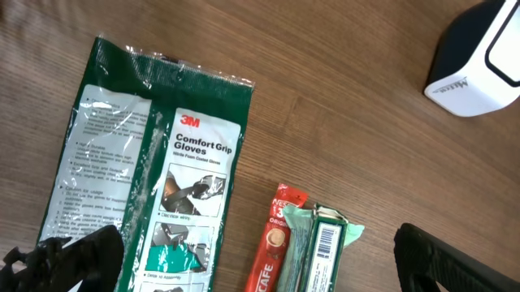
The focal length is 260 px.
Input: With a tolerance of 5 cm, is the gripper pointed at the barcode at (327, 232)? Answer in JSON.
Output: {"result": false}
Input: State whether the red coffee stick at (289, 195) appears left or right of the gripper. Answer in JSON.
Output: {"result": "right"}
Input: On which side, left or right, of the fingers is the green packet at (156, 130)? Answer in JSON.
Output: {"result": "left"}
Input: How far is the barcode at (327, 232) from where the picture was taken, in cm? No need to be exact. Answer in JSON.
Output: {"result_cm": 20}
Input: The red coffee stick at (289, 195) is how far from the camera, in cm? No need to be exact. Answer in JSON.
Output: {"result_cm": 26}
